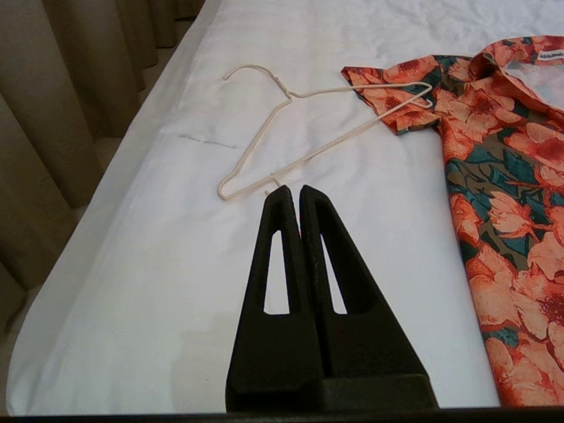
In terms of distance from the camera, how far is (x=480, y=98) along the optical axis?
0.58 m

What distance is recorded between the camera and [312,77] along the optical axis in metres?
0.60

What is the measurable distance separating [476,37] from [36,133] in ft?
3.30

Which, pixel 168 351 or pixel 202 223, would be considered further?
pixel 202 223

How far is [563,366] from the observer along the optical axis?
309mm

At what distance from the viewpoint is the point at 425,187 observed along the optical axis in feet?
1.46

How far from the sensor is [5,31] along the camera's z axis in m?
0.71

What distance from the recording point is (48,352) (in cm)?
27.3

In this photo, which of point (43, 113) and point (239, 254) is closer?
point (239, 254)

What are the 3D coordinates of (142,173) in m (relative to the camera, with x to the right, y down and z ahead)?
(-0.148, -0.041, 0.390)

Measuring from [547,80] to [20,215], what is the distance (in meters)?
1.04

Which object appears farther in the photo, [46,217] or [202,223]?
[46,217]

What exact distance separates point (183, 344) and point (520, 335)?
0.904 ft

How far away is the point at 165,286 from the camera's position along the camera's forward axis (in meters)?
0.31

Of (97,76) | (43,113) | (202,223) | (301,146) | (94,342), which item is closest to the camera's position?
(94,342)

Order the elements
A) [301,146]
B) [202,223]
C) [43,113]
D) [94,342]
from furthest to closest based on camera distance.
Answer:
[43,113] → [301,146] → [202,223] → [94,342]

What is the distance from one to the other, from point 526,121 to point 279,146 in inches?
13.81

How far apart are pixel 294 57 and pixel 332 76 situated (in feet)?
0.26

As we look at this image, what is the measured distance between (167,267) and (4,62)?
28.15 inches

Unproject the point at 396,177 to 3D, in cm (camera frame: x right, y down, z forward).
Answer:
(13.4, -4.1, 45.2)

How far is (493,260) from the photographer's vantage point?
374 mm

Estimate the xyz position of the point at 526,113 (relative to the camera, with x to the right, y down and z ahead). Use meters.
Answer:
(0.359, -0.144, 0.576)

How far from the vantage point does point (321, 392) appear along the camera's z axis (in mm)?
63
